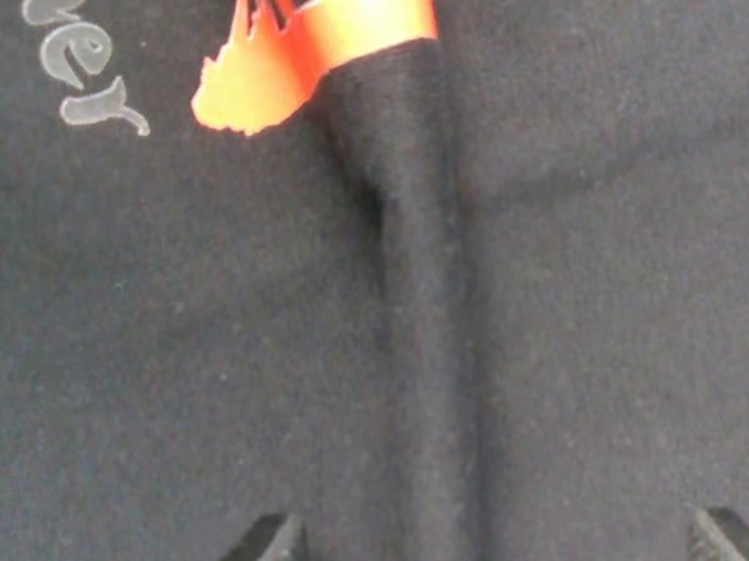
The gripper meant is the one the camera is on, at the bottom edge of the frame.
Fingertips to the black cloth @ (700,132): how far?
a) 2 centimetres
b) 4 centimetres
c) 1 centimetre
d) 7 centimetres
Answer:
d
